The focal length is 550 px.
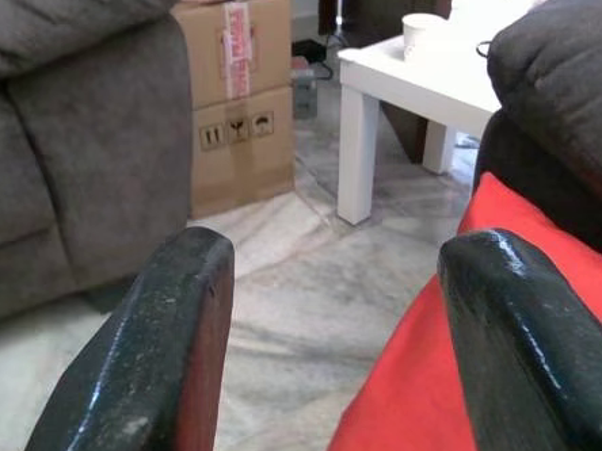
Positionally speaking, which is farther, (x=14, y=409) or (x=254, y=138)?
(x=254, y=138)

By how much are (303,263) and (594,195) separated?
0.659 metres

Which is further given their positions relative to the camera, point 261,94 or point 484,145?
point 261,94

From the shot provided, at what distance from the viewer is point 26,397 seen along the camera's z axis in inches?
31.34

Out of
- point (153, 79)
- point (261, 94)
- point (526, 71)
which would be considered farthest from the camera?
point (261, 94)

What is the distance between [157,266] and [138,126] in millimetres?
711

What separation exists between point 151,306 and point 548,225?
394 mm

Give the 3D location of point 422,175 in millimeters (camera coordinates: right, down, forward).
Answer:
(271, -113, 1241)

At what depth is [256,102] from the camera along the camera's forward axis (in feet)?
3.415

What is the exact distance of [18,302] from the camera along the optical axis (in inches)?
31.60

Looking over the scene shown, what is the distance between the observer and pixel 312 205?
3.777 ft

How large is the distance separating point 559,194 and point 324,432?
0.479 m

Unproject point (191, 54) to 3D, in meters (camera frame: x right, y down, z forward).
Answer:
(-0.187, -0.291, 0.934)

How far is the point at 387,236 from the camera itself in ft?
3.519

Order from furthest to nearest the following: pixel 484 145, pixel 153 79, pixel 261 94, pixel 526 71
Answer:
pixel 261 94
pixel 153 79
pixel 484 145
pixel 526 71

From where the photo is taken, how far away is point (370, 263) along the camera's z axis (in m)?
1.014

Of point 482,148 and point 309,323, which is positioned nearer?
point 482,148

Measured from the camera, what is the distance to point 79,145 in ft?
2.359

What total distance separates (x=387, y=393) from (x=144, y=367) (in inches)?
15.27

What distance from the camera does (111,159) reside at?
0.752 metres

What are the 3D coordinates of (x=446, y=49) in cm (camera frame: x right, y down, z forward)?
(24.0, -29.2, 90.7)

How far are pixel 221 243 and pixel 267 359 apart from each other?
0.779 m

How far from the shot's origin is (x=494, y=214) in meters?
0.420
